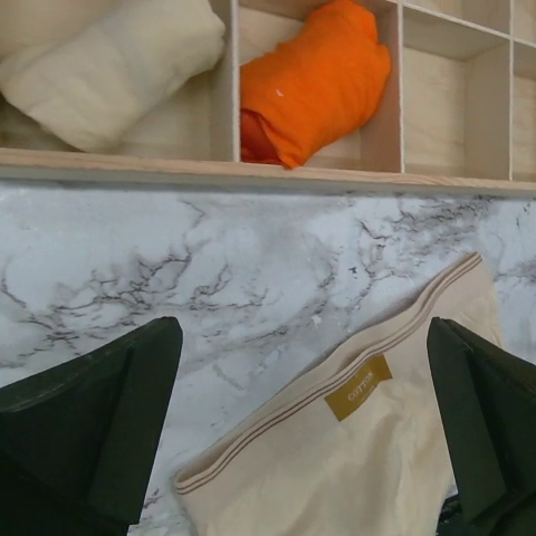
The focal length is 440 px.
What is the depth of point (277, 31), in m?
0.282
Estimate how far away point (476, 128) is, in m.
0.360
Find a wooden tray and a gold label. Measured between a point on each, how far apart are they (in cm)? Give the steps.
Wooden tray: pixel (484, 112), depth ≈ 35.3 cm
Gold label: pixel (345, 401), depth ≈ 32.2 cm
Offset in the image plane ≈ 25.2 cm
Depth offset = 35.3 − 32.2 = 3.1 cm
Straight-line distance = √(offset in the image plane² + depth offset²) = √(25.2² + 3.1²) = 25.4 cm
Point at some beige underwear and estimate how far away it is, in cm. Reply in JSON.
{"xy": [343, 455], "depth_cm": 33.1}
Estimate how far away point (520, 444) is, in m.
0.082
